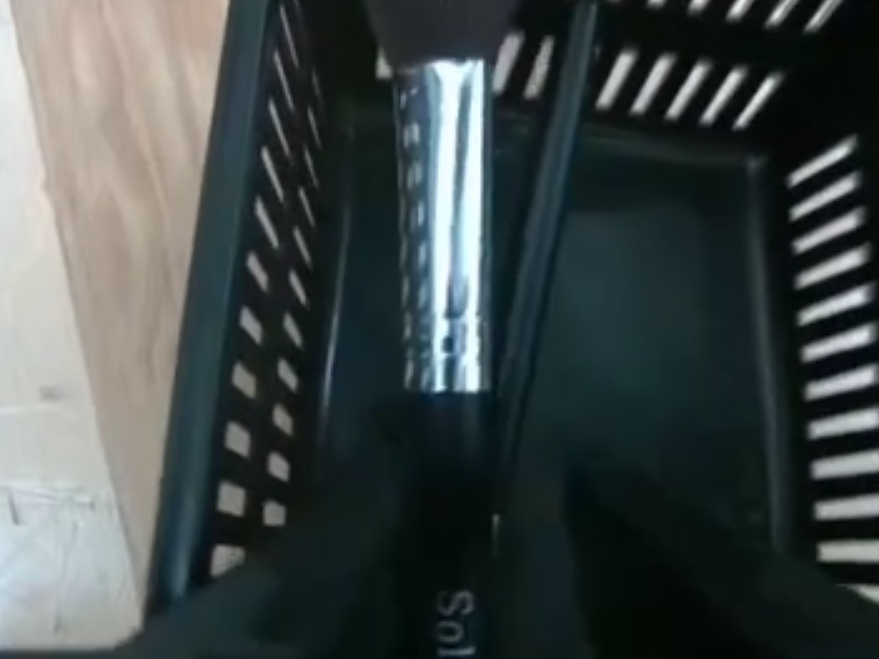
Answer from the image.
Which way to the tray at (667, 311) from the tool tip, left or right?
right
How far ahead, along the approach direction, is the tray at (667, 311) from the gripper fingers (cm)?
4.9
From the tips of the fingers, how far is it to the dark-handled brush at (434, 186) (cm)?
4.0
